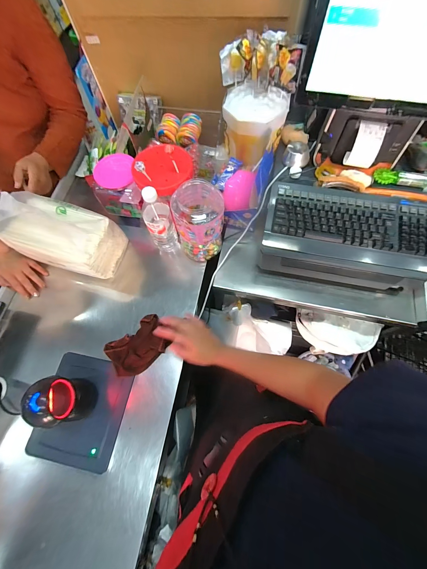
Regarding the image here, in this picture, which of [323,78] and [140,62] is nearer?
[323,78]

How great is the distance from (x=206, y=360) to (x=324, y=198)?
489 mm

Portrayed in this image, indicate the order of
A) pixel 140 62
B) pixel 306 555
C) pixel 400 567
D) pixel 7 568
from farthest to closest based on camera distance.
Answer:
pixel 140 62
pixel 7 568
pixel 306 555
pixel 400 567

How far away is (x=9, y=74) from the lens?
2.159 feet

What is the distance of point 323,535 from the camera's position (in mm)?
186

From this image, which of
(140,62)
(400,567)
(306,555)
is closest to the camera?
(400,567)

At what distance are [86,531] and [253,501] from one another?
52.1 cm

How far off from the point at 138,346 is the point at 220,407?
0.926 ft

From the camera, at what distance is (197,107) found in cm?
79.8

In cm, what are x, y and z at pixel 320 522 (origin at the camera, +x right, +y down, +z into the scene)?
(8.3, 18.5, 19.0)

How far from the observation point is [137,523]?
19.61 inches

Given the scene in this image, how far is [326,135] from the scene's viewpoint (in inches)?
23.97

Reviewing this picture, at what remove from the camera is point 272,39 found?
0.542 m

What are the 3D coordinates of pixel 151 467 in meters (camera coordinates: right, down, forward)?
(-0.136, 0.399, 0.536)

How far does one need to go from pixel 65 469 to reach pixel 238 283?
0.610 m

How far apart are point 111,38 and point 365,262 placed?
0.886 meters

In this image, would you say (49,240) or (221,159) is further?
(221,159)

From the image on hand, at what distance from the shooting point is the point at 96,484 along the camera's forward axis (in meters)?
0.530

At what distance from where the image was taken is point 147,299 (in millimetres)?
717

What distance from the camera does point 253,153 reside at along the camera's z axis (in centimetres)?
68.1

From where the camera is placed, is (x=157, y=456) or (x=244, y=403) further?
(x=244, y=403)

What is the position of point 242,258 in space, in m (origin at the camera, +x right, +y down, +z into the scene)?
(0.085, -0.074, 0.712)
